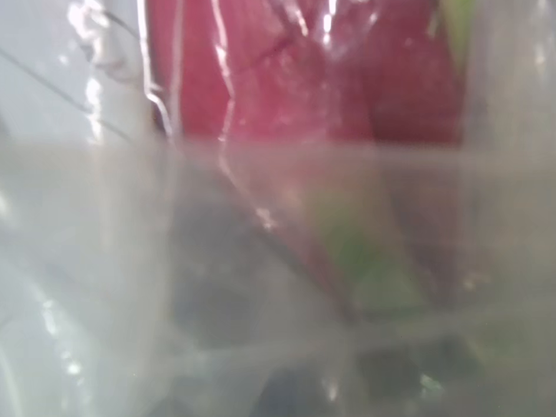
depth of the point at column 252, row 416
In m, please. 0.10 meters
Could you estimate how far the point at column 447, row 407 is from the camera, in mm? 102 millimeters
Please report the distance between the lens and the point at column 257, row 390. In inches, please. 4 inches
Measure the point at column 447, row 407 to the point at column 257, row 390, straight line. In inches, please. 2 inches
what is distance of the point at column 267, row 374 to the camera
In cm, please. 10 centimeters
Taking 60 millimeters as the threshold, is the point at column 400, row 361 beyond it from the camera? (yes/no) yes
